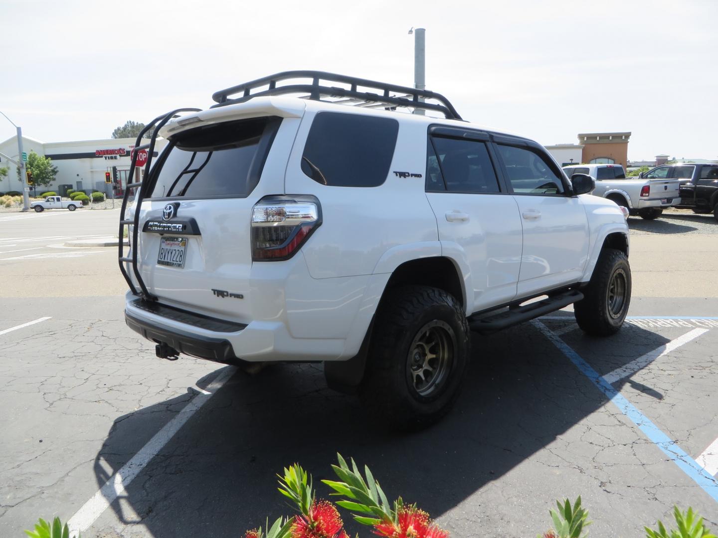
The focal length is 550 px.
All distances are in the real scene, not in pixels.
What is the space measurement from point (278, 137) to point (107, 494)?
2131mm

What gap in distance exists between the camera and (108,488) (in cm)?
299

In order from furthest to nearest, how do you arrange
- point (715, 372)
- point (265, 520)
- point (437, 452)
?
point (715, 372) → point (437, 452) → point (265, 520)

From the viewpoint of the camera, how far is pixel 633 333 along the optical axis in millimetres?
5879

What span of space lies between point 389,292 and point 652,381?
8.27ft

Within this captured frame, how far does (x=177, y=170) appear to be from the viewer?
3746 millimetres

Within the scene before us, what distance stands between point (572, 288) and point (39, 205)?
5034 centimetres

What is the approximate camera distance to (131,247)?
3893 mm

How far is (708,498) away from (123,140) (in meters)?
76.9

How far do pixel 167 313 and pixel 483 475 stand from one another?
2.11m

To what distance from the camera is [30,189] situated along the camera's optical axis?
7081 centimetres

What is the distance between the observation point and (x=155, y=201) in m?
3.70

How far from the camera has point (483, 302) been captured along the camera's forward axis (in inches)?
161

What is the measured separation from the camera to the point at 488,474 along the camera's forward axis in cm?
307

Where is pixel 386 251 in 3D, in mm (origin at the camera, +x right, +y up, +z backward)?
(159, 103, -3205)

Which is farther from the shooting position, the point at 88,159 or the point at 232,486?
the point at 88,159

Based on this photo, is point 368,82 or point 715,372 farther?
point 715,372

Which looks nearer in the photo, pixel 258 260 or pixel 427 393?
pixel 258 260

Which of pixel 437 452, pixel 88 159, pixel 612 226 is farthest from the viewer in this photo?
pixel 88 159

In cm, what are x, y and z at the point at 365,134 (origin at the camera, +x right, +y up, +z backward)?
(4, 84, -341)

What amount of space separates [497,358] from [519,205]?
1537 mm

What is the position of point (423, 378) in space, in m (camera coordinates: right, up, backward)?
(0.43, -0.72, -3.62)

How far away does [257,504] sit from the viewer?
2795 millimetres
